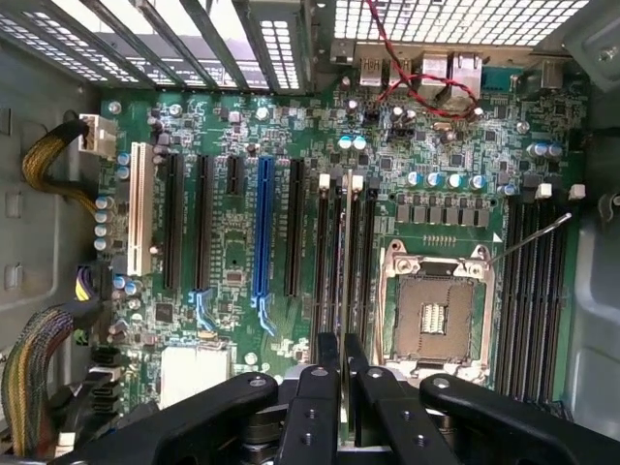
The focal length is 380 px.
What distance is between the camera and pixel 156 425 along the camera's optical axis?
8.2cm

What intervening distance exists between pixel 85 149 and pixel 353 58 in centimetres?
17.3

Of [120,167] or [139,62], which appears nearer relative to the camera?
[139,62]

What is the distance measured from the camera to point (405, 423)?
8.2cm

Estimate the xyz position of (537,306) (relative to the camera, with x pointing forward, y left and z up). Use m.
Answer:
(0.246, -0.148, -0.045)

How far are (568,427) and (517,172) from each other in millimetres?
203

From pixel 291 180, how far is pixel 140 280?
0.124 metres

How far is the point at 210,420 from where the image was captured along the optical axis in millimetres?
87

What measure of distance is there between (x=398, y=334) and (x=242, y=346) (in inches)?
4.15

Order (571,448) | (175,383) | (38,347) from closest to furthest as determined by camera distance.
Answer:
(571,448), (38,347), (175,383)

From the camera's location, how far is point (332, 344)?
0.463 feet

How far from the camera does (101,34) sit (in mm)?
178

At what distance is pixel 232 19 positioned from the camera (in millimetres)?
160

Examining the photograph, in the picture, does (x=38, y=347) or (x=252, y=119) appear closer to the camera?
(x=38, y=347)

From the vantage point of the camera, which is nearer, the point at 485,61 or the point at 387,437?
the point at 387,437

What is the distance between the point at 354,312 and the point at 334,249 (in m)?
0.044

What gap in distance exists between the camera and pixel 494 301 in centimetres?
25.2

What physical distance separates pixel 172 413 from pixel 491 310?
0.738ft

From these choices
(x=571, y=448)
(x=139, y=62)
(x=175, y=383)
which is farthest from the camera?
(x=175, y=383)

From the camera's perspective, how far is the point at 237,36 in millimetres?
174

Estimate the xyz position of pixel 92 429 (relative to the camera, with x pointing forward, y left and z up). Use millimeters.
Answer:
(245, 141, -125)

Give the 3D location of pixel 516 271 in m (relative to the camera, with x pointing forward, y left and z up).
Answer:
(0.250, -0.137, -0.023)

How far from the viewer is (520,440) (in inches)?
3.27
